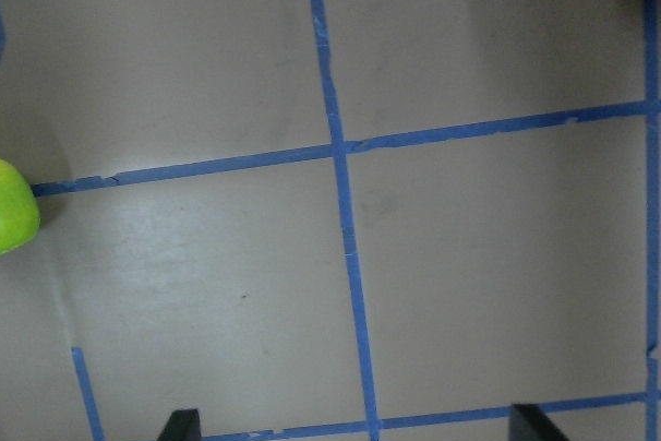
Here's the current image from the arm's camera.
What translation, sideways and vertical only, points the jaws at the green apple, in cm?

left 23.2 cm, up 5.5 cm

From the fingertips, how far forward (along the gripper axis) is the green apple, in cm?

20.0 cm

